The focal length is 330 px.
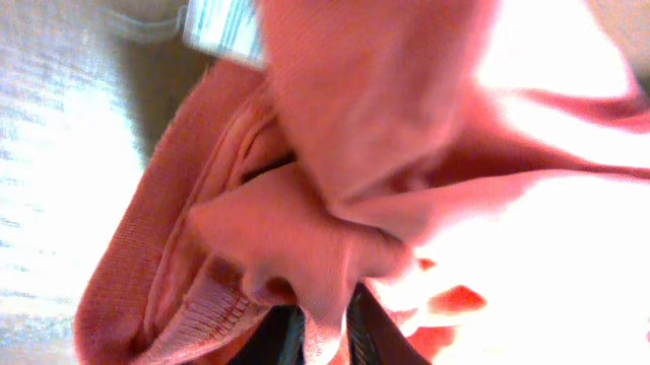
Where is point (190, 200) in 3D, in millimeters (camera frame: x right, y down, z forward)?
(-41, 5, 98)

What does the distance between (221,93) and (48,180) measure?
0.05 metres

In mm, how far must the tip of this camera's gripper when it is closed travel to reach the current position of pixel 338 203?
28

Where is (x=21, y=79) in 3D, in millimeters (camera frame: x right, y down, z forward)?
(-75, -26, 81)

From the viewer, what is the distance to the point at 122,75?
8.7 centimetres

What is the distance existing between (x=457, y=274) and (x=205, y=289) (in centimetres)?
11.1

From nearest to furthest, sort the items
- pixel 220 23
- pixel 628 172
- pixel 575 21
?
pixel 220 23 < pixel 575 21 < pixel 628 172

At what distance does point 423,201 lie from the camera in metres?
0.11

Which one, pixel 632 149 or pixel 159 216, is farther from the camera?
pixel 632 149

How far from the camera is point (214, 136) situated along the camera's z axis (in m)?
0.10

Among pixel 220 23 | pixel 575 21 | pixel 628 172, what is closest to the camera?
pixel 220 23

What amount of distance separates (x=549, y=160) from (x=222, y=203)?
0.397 feet

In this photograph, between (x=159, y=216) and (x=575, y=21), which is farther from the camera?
(x=575, y=21)

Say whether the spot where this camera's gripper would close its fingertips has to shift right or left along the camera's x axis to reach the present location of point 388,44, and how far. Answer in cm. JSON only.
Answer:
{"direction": "right", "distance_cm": 1.8}

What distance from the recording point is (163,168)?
0.10m

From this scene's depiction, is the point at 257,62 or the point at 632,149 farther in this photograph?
the point at 632,149

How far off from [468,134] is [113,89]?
0.360ft

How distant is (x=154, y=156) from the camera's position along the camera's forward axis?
9.5cm

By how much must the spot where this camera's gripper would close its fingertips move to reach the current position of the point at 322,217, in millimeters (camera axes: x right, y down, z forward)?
(-1, -24, 2)

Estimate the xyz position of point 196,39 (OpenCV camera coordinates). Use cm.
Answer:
(-3.6, -3.9, 8.9)

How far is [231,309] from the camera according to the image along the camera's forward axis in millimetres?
97

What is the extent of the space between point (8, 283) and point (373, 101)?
12.2 cm

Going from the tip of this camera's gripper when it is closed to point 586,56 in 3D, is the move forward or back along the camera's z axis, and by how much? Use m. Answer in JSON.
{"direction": "forward", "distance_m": 0.025}

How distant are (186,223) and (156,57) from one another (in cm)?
4.7

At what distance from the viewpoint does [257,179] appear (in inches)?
3.87

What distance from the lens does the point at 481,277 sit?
15.5 cm

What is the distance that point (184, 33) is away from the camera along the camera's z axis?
0.09 m
